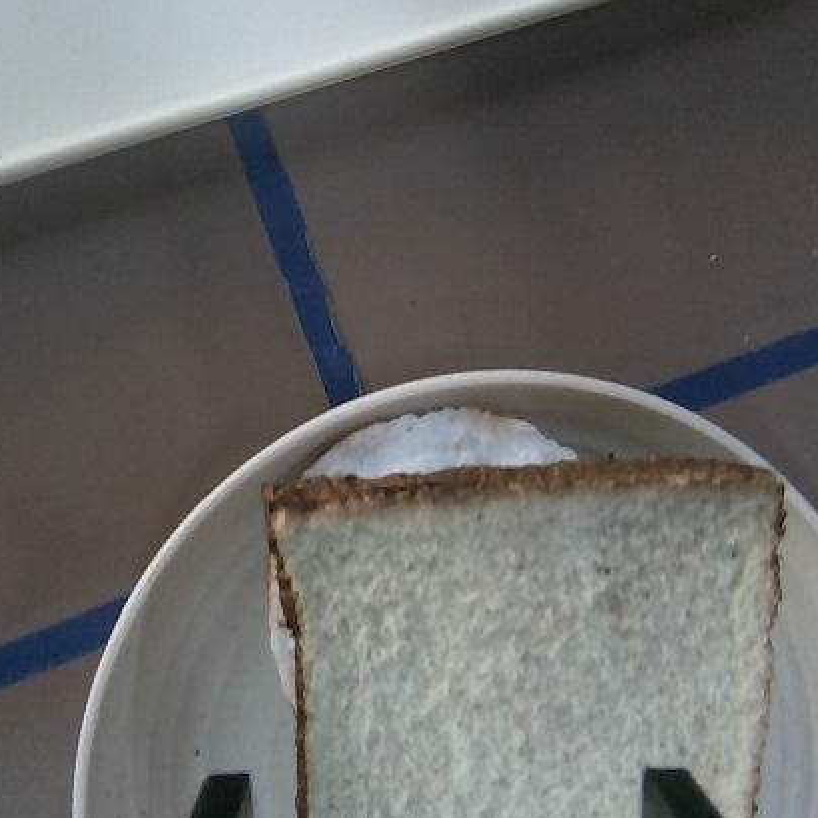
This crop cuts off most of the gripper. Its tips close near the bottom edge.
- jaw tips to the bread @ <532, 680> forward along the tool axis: 37 mm
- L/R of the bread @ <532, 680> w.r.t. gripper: right
